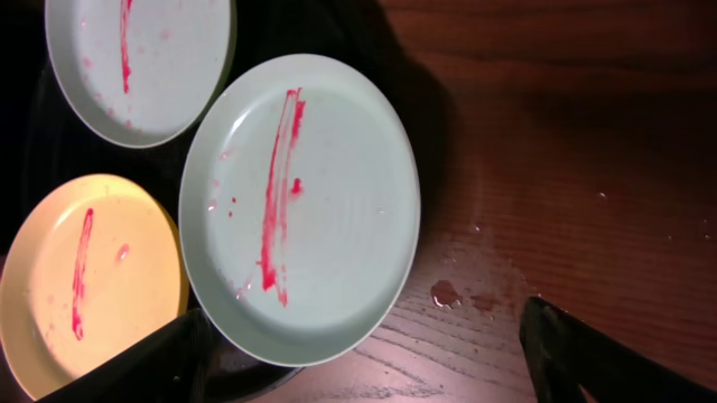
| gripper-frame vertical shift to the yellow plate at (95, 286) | 11.8 cm down |
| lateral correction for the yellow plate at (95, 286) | 21.7 cm to the left |
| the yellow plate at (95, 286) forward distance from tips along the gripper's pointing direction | 16.9 cm |
